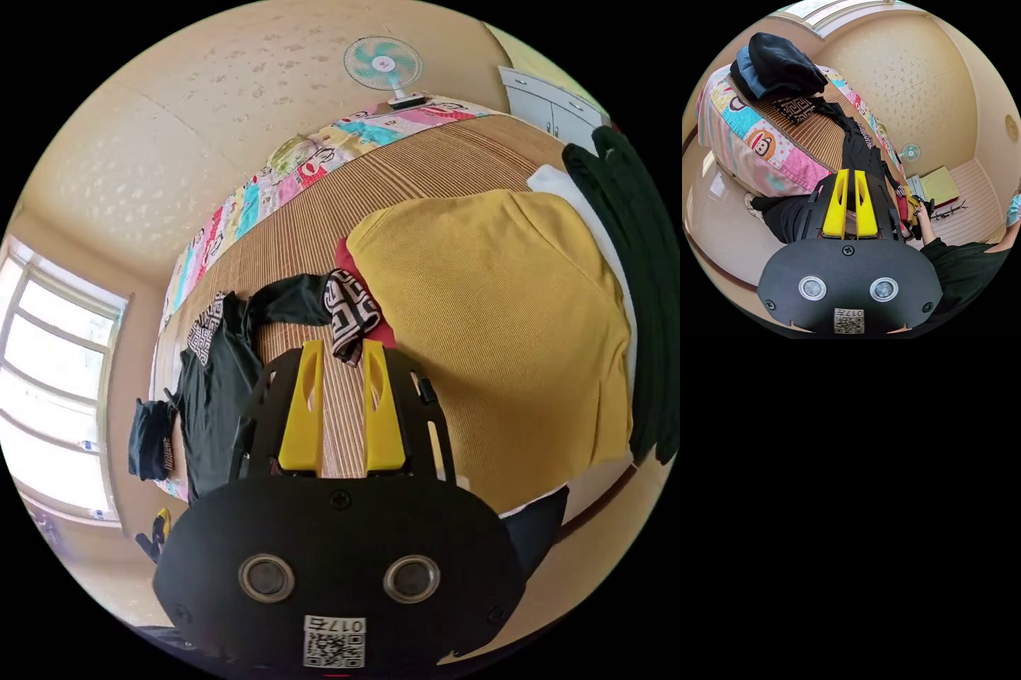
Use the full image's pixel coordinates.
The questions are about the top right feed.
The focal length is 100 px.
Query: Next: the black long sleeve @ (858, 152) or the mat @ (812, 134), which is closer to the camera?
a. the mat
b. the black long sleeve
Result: a
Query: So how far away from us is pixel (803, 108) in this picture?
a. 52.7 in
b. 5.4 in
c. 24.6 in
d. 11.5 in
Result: d
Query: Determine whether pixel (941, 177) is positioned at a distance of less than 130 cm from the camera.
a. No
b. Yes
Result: a
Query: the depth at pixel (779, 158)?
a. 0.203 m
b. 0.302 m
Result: a
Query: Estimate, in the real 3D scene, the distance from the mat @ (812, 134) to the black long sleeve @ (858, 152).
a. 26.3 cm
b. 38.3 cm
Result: a
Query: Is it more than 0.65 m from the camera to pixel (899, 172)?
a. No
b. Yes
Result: b
